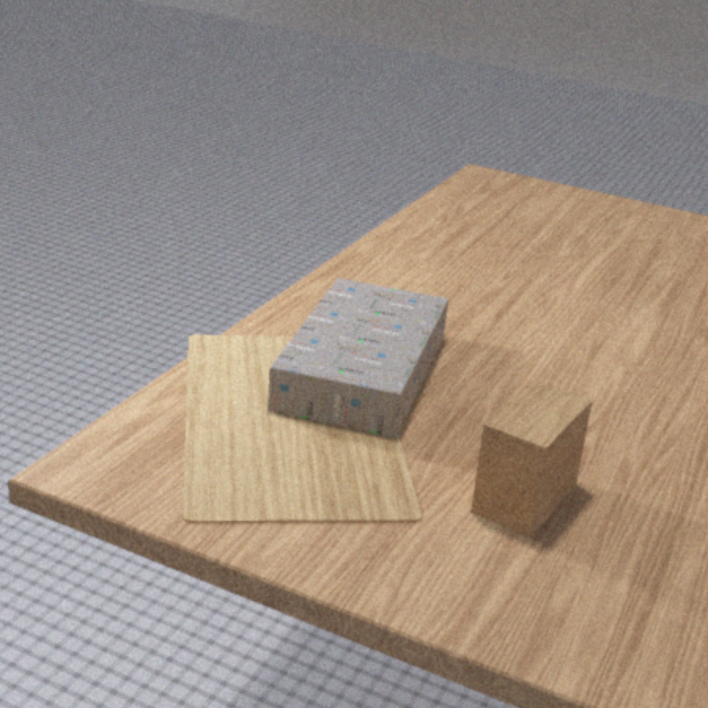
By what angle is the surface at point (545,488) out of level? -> 89°.
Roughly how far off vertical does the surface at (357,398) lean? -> 0°.
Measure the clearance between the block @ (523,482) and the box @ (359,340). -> 11.2 centimetres.
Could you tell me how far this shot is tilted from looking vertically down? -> 63°.
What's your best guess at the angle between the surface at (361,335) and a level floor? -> 0°.
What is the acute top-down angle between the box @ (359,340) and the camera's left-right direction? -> 75°.
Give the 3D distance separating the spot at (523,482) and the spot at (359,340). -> 27.7 centimetres.
